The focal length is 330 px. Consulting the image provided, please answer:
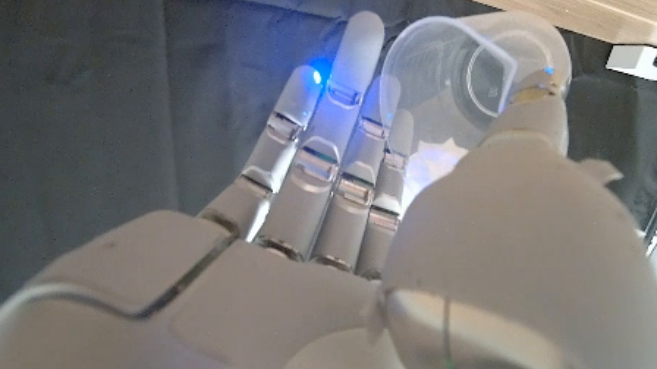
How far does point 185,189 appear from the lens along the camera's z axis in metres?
0.618

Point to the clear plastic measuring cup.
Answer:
[475, 63]

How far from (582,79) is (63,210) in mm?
1026

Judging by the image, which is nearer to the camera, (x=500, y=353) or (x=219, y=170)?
(x=500, y=353)

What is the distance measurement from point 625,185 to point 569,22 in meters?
0.430

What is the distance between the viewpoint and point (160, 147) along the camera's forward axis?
587mm

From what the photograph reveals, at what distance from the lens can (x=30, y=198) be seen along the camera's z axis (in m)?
0.592

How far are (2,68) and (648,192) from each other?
4.323ft

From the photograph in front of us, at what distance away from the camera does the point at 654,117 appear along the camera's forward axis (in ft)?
2.267

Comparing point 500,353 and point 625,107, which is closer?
point 500,353

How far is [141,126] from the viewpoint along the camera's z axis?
572 millimetres

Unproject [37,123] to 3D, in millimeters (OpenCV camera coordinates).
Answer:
(-453, -87, 553)

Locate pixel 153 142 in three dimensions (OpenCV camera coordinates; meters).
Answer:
(-0.295, -0.065, 0.583)

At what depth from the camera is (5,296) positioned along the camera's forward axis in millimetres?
649

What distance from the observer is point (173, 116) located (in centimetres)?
57.2

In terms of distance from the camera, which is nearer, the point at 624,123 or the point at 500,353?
the point at 500,353

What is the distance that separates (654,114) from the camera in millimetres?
688

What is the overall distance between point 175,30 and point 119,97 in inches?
5.35
